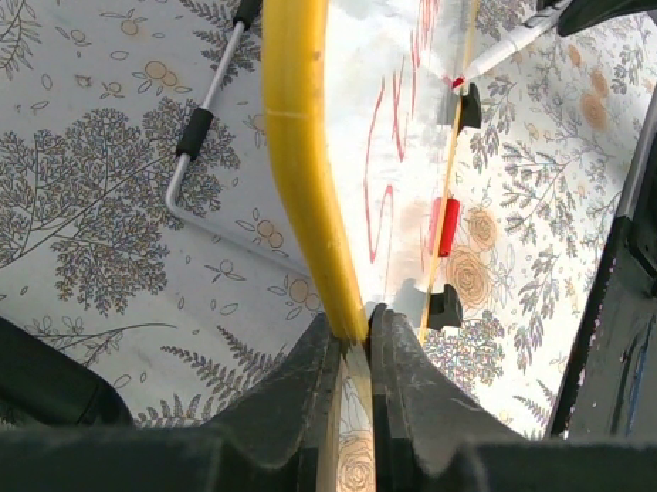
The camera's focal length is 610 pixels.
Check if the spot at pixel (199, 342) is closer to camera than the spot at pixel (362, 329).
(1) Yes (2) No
2
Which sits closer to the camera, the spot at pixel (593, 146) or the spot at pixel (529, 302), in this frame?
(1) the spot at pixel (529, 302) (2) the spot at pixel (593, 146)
1
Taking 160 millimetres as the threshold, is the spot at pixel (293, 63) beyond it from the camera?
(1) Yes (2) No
2
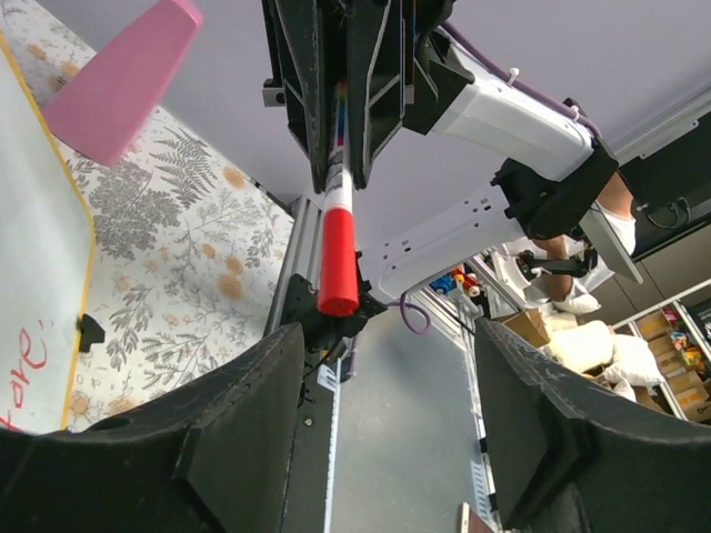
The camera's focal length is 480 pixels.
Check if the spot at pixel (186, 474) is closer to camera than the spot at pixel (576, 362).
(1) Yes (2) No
1
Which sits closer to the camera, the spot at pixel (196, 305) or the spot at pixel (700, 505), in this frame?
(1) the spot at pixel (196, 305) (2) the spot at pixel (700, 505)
2
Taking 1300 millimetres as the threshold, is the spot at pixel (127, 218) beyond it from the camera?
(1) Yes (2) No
2
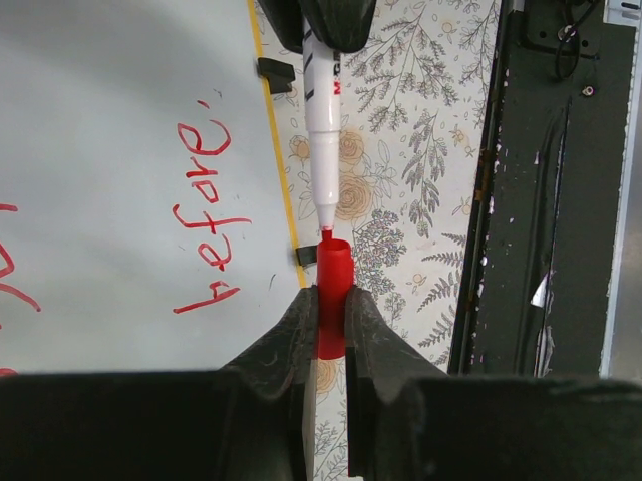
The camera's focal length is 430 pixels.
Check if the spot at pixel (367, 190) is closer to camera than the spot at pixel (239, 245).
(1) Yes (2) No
2
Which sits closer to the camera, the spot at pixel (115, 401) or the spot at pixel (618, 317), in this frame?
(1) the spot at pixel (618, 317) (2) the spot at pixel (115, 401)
2
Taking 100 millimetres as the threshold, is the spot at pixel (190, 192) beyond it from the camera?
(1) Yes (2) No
1
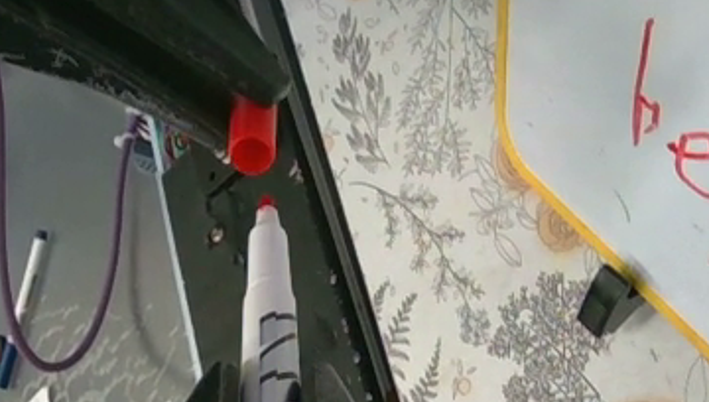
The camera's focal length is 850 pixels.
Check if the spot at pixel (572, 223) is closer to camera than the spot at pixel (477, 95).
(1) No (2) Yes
2
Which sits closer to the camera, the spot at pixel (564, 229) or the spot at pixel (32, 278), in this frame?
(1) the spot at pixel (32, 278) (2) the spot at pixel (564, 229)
2
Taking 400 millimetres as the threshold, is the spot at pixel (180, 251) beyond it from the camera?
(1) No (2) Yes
2
